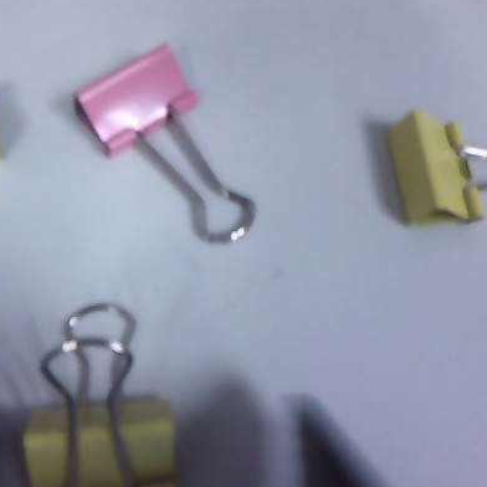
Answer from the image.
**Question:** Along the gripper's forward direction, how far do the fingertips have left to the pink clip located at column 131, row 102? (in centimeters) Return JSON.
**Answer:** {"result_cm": 5.4}

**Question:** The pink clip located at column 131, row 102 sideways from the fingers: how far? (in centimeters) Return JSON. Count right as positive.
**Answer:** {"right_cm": -0.7}

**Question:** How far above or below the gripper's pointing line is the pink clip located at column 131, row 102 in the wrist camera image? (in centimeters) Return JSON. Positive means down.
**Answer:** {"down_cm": -3.7}

